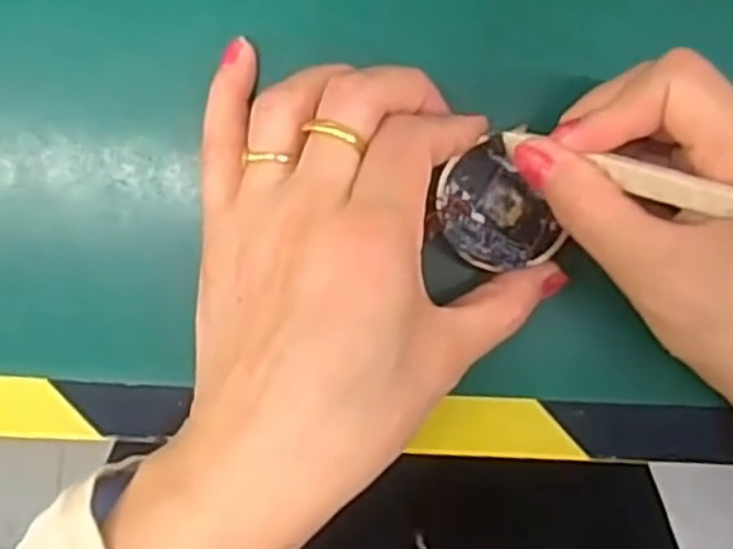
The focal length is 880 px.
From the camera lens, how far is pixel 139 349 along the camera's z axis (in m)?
0.281

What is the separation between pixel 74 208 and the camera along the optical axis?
278mm

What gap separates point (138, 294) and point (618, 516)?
303 millimetres

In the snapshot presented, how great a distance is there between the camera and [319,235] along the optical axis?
231 millimetres

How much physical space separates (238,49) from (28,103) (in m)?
0.063

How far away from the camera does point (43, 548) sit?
0.259 metres

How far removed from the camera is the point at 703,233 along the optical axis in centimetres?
23.0

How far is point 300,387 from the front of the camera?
231 mm

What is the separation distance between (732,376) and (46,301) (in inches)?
8.08

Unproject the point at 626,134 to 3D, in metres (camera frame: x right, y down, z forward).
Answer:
(0.073, -0.039, 0.236)

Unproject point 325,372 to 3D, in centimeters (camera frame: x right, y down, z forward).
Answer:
(-0.9, 2.5, 23.0)

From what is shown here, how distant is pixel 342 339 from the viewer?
9.03 inches

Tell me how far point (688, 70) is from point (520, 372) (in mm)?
120

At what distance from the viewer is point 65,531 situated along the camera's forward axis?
25.4cm

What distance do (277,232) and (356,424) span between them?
0.182 ft

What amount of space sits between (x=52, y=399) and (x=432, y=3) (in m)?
0.169

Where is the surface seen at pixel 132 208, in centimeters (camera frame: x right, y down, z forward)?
(-6.9, -2.1, 27.8)

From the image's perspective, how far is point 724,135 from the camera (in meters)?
0.220
